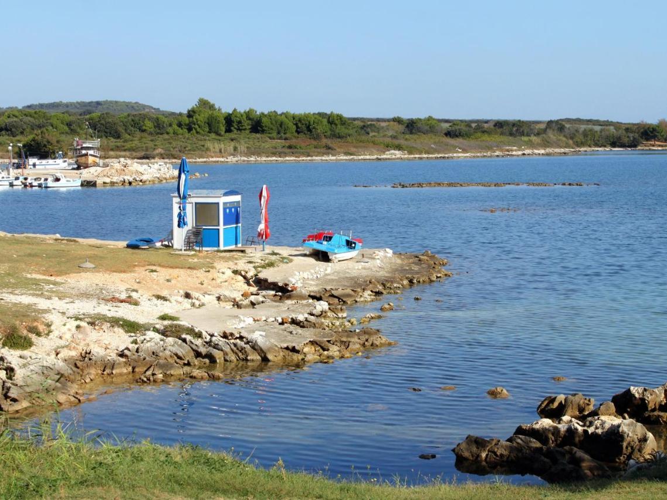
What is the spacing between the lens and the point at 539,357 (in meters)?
25.2

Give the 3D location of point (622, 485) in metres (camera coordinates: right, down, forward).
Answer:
(4.53, 3.69, 13.52)

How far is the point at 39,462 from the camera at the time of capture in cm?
1255

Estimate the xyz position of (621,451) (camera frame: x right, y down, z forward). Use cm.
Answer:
(552, 386, 1654)

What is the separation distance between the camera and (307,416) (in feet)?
65.4

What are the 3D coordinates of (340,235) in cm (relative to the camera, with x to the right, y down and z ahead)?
(34, -70, 4109)

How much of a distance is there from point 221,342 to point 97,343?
133 inches

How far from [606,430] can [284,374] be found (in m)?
9.42

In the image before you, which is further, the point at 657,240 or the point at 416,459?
the point at 657,240

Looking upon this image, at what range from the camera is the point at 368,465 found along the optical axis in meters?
16.8

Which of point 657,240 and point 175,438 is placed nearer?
point 175,438

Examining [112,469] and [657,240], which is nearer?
[112,469]

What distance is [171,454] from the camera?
14051 millimetres

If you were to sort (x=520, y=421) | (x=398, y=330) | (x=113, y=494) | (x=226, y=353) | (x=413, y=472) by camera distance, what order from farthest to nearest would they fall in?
(x=398, y=330) → (x=226, y=353) → (x=520, y=421) → (x=413, y=472) → (x=113, y=494)

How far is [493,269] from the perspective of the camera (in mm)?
42653

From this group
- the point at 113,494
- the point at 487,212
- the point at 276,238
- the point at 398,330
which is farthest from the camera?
the point at 487,212

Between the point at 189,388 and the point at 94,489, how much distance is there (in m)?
10.4

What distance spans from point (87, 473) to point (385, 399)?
10209 millimetres

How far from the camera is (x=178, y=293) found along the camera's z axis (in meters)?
29.5

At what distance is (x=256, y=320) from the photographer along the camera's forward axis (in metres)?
27.8

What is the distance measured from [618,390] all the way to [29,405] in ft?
47.0

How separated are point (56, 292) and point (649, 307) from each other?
70.2 ft

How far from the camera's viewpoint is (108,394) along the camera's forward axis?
2126 centimetres
